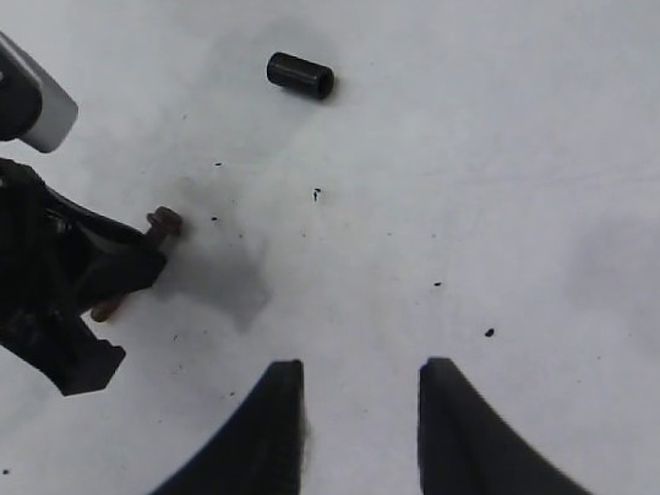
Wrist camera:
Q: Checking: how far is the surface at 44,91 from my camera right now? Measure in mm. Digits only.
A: 213
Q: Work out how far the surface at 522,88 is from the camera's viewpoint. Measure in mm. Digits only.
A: 282
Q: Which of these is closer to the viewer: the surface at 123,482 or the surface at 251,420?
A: surface at 251,420
